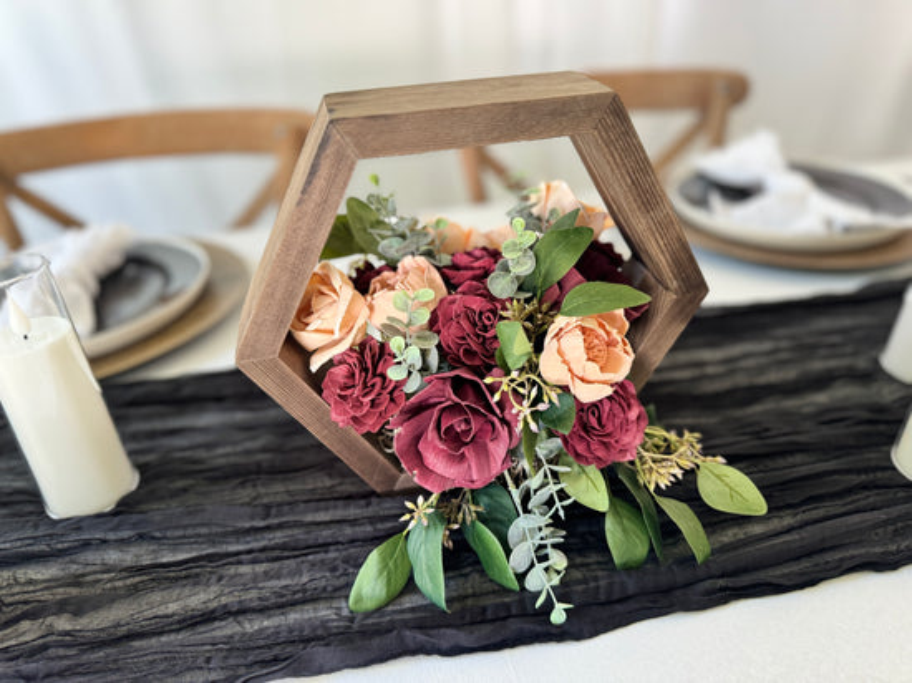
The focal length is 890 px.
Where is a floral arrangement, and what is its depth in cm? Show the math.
Location: (499, 390)
Opposite edges: (347, 201), (639, 562)
Span in the image = √((639 − 347)² + (562 − 201)²) = 464 px
Actual span ≈ 29.5 cm
Distance from the camera = focal length × actual span / span in the image = 890 × 29.5 / 464 = 56.6 cm
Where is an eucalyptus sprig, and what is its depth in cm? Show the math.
Location: (412, 340)
Opposite edges: (408, 292), (412, 392)
Span in the image = √((412 − 408)² + (392 − 292)²) = 100 px
Actual span ≈ 6.2 cm
Distance from the camera = focal length × actual span / span in the image = 890 × 6.2 / 100 = 55.2 cm
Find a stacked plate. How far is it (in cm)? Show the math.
Location: (161, 300)
Opposite edges: (87, 353), (231, 252)
Span in the image = √((231 − 87)² + (353 − 252)²) = 176 px
Actual span ≈ 16.7 cm
Distance from the camera = focal length × actual span / span in the image = 890 × 16.7 / 176 = 84.4 cm
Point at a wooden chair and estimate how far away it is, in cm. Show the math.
Location: (647, 96)
Opposite edges: (465, 169), (747, 83)
Span in the image = √((747 − 465)² + (169 − 83)²) = 295 px
Actual span ≈ 42.1 cm
Distance from the camera = focal length × actual span / span in the image = 890 × 42.1 / 295 = 127.0 cm
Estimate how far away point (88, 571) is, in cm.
60.2
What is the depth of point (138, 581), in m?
0.594
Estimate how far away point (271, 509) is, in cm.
64.1
